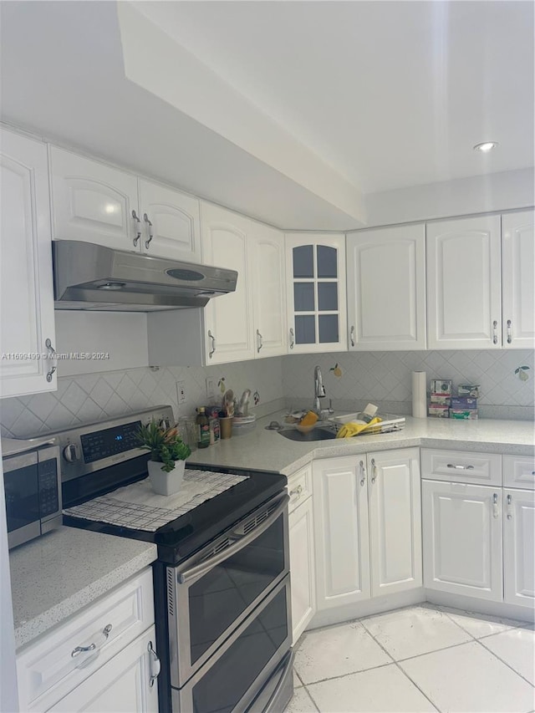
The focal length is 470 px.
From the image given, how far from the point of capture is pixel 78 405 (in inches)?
73.6

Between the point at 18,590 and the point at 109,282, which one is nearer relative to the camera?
the point at 18,590

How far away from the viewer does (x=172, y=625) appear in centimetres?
137

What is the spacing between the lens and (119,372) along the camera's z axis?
2086 millimetres

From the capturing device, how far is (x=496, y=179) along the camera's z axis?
102 inches

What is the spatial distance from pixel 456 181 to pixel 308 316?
113 centimetres

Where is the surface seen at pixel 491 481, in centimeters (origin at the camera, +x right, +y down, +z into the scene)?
(114, 64, 242)

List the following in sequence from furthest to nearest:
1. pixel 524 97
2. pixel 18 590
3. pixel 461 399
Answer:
pixel 461 399 → pixel 524 97 → pixel 18 590

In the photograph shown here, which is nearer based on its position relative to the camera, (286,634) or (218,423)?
(286,634)

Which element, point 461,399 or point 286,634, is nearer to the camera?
point 286,634

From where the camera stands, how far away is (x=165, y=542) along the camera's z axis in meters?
1.40

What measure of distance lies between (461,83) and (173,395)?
70.5 inches

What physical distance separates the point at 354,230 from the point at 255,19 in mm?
1804

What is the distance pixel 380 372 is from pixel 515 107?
1802 mm

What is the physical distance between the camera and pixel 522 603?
2385mm

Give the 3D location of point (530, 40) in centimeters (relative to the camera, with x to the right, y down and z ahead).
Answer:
(78, -93, 139)

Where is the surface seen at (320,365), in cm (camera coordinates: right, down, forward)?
(38, 7, 343)

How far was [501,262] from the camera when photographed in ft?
8.61

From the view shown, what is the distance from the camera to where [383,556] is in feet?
8.32

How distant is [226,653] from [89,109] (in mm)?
1730

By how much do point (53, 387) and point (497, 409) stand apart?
2.57 metres

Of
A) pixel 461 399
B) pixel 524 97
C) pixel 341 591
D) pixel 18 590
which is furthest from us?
pixel 461 399

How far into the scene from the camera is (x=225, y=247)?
225cm
